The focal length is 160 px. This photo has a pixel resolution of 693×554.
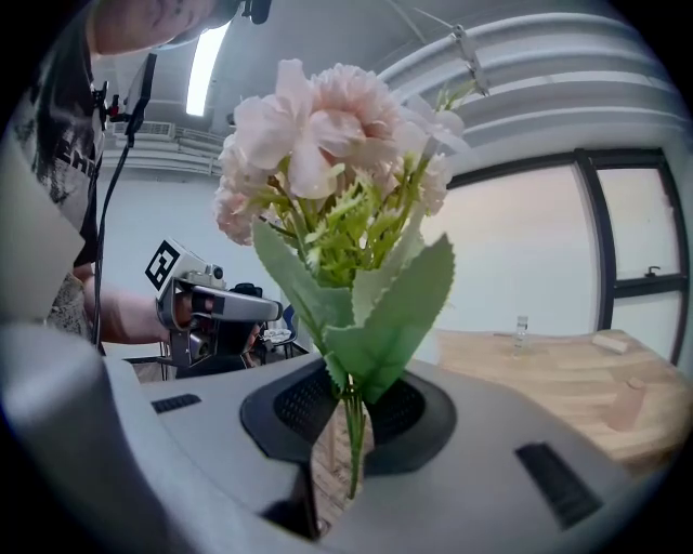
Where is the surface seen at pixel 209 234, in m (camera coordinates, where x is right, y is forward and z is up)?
(-1.924, 1.851, 0.543)

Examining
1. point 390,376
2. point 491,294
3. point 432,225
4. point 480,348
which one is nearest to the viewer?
point 390,376

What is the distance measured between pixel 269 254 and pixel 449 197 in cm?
139.6

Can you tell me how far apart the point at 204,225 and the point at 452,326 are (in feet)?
10.083

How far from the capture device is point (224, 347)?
0.541ft

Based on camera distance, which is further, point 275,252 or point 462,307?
point 462,307

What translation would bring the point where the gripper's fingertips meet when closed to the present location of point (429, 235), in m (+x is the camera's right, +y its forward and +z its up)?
(0.650, 1.089, 0.352)

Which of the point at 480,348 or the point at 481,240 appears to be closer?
the point at 480,348

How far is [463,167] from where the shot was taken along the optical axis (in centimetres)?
84.0

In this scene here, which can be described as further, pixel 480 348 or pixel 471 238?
pixel 471 238

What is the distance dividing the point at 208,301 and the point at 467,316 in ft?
4.393

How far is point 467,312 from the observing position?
99.2 cm

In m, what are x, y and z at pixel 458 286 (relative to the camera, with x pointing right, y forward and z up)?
(0.795, 1.042, -0.093)

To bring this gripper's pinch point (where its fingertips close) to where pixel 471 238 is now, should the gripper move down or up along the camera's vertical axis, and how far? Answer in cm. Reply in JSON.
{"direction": "up", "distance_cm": 29.5}

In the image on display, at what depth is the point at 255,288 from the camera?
2146 millimetres

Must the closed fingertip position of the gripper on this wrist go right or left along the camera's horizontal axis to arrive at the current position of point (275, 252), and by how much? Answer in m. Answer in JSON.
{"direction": "left", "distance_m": 0.028}

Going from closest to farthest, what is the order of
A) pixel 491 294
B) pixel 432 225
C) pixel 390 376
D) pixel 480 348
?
pixel 390 376 → pixel 480 348 → pixel 491 294 → pixel 432 225

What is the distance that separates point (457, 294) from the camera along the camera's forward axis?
3.437 ft

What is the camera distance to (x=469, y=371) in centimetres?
42.8

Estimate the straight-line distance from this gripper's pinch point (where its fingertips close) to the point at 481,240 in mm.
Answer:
1258

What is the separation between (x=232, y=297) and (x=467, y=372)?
666 mm

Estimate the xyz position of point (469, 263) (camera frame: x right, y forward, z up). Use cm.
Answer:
(84.9, 98.8, 6.8)

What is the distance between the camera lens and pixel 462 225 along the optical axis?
3.308 feet

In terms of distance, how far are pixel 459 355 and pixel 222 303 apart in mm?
798

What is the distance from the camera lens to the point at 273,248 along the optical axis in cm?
7.6

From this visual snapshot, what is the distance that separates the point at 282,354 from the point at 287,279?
2.389 meters

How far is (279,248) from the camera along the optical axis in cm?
7.6
